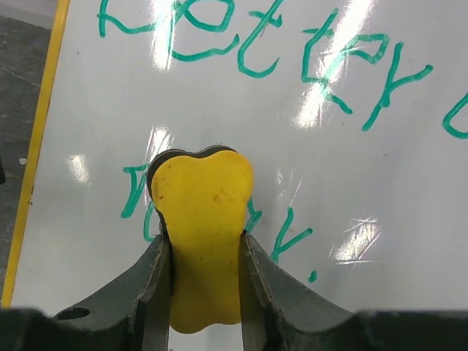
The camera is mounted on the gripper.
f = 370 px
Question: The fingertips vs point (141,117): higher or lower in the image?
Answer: Lower.

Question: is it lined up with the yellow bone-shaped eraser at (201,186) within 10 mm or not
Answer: No.

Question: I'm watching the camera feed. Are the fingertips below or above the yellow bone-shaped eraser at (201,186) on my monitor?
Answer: Below.

